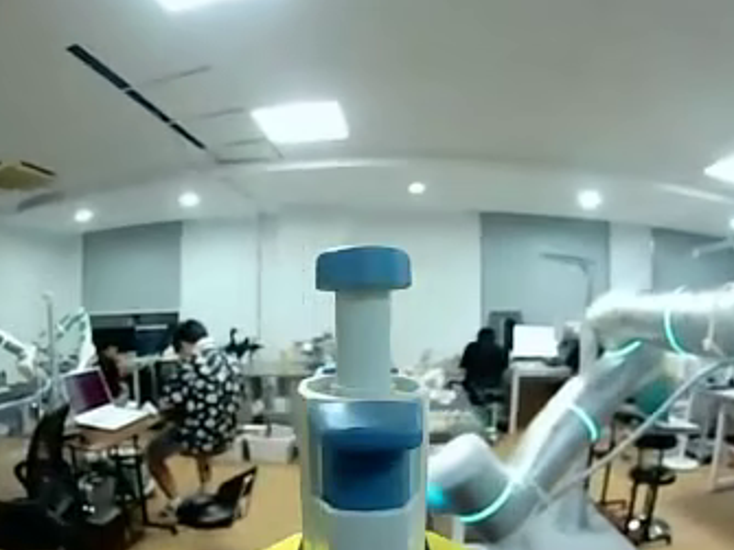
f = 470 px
> I want to know how far the spot at <597, 163> is from the camera. Report lengths in m.
Roughly 3.70 metres.
> Which object, the spot at <253, 270> or the spot at <529, 16>, has more distance to the camera?
The spot at <253, 270>.
> The spot at <415, 299> vs the spot at <167, 154>, which is nearer the lens?
The spot at <167, 154>.
> Check whether the spot at <121, 145> lies at a greater depth than the spot at <259, 426>. (yes/no)
No.
